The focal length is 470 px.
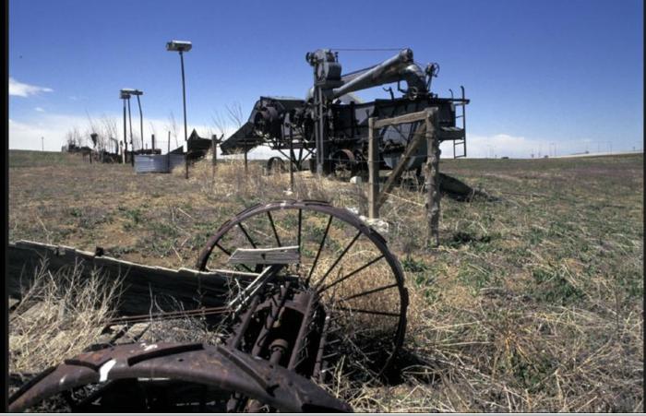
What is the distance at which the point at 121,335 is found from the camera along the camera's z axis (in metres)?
3.68

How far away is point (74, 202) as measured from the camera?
34.1ft

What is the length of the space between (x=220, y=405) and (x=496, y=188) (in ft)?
51.7

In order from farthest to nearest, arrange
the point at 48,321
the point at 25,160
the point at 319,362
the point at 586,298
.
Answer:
the point at 25,160, the point at 586,298, the point at 48,321, the point at 319,362

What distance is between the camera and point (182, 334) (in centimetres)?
365

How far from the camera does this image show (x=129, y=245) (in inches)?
261

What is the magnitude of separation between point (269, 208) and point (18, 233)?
562 centimetres

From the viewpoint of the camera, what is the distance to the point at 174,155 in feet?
78.6

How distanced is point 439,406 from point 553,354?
1104 millimetres

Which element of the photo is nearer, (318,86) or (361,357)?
(361,357)

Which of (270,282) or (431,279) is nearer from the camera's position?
(270,282)

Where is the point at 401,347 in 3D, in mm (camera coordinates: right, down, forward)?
(654, 1155, 3889)

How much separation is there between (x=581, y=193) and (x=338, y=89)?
31.4ft

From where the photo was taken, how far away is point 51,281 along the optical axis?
13.1ft

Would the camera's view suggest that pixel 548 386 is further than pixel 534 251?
No

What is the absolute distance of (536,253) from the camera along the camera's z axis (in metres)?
6.74

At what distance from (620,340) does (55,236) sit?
717cm

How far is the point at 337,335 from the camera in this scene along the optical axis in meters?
3.74

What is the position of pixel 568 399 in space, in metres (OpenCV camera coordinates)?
(1.70, 1.33, 3.24)

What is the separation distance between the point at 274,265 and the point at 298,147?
47.3 feet

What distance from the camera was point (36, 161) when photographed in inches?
1336

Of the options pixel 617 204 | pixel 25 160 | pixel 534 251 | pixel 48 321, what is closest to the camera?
pixel 48 321

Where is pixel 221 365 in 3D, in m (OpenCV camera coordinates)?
(-0.43, 0.66, 1.97)
